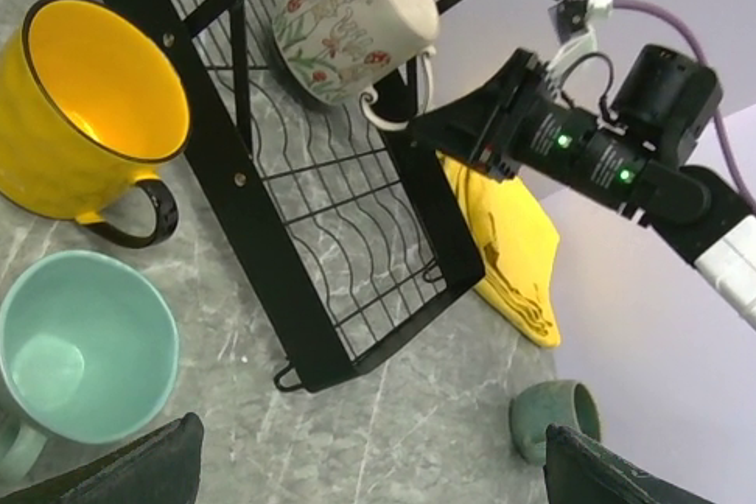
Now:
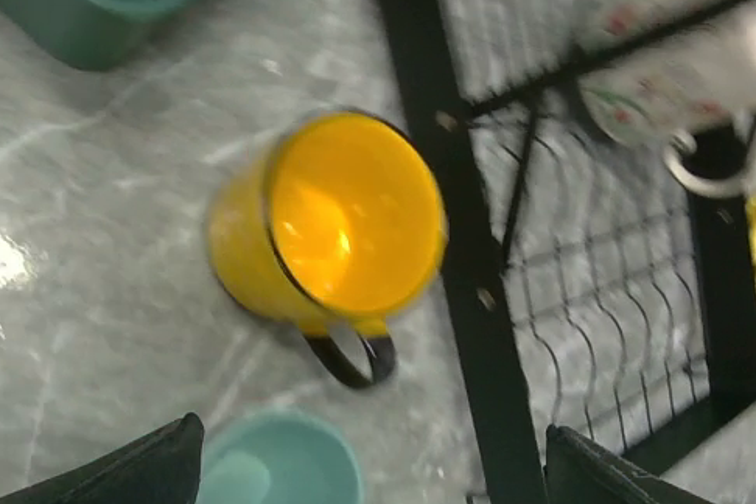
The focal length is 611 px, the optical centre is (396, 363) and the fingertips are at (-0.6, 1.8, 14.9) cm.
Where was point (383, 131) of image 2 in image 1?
[111, 15]
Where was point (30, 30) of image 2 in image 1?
out of view
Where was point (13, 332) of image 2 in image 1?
out of view
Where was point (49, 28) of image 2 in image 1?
out of view
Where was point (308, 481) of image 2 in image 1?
[121, 344]
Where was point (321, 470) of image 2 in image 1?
[133, 329]
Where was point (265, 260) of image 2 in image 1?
[44, 115]
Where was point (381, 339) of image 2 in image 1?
[161, 187]
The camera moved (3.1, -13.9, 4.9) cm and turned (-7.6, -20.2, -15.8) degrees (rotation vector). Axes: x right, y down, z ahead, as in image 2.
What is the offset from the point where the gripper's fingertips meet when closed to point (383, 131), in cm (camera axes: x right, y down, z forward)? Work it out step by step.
Same point in image 1: (111, 15)
Lens distortion: small
Corrected for the turn = (111, 15) rotated by (7.6, 20.2, 15.8) degrees = (443, -110)
Parallax in y = -110 - 131 = -241 px
Pixels from centre = -110 - 363 = -473 px
Depth = (focal length × move down - pixels from centre × move ahead) / parallax = (611 × (-13.9) - (-473) × 4.9) / (-241) = (-8492.9 - (-2317.7)) / (-241) = -6175.2 / (-241) = 25.6 cm
Right of the camera = (x - centre x) × depth / focal length = (383 - 396) × 25.6 / 611 = -0.5 cm
Down from the camera = (y - centre y) × depth / focal length = (131 - 363) × 25.6 / 611 = -9.7 cm
From the fingertips = (right, down, depth) - fingertips = (-0.5, -9.7, 25.6) - (-0.6, 1.8, 14.9) = (0.1, -11.5, 10.7) cm
Would closing now pinch that exact spot? no
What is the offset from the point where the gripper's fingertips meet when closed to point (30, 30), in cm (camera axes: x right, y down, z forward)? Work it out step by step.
Same point in image 1: out of view, so can't triangulate
Depth by eye ≈ 24.8 cm
Right of the camera ≈ -15.1 cm
Down from the camera ≈ -13.7 cm
From the fingertips = (right, down, depth) - fingertips = (-15.1, -13.7, 24.8) - (-0.6, 1.8, 14.9) = (-14.5, -15.5, 9.9) cm
Would closing now pinch that exact spot? no
